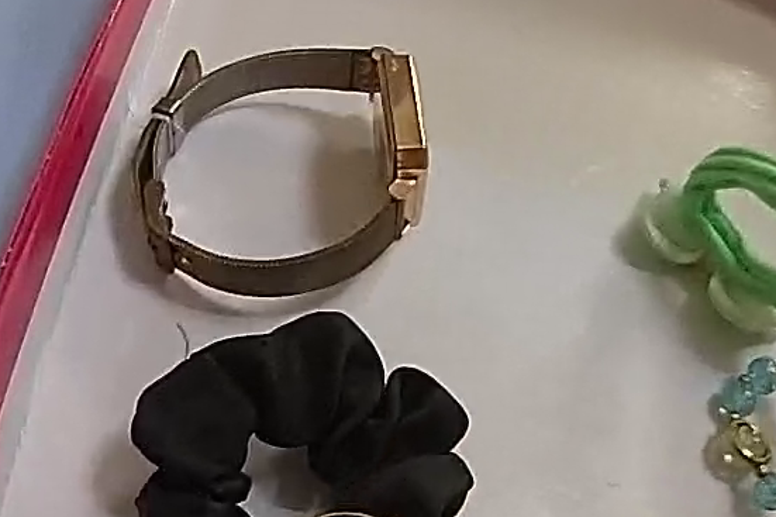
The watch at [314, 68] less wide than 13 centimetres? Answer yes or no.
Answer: yes
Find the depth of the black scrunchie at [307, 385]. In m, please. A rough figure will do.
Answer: 0.14 metres
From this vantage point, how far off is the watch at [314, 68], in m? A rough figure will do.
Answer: 0.18 metres
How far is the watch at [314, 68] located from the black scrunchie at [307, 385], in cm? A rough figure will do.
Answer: 8 centimetres
